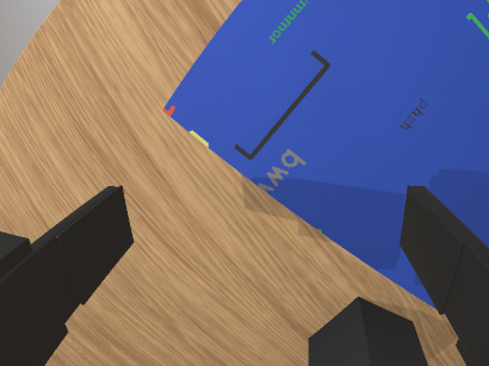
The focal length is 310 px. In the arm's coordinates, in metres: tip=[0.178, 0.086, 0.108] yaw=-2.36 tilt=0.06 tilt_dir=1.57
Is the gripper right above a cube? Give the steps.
Cube: pixel (365, 360)
Spot straight below the gripper: (269, 185)
Gap right in the image ~ 0.048 m
Gap up in the image ~ -0.088 m
Image right, in the arm's axes = (cos(yaw), sin(yaw)) = (cos(-2.36), sin(-2.36)) = (-0.710, -0.704)
Image up, in the arm's axes = (-sin(yaw), cos(yaw)) = (0.704, -0.710)
Move = gap right * image right + gap up * image up = 0.048 * (-0.710, -0.704) + (-0.088) * (0.704, -0.710) = (-0.096, 0.029) m
New position = tip + move = (0.178, 0.086) + (-0.096, 0.029) = (0.082, 0.115) m
Distance to move = sqrt((-0.096)**2 + 0.029**2) = 0.100 m
Lined up (within 0.02 m)? 0.100 >= 0.02, so no
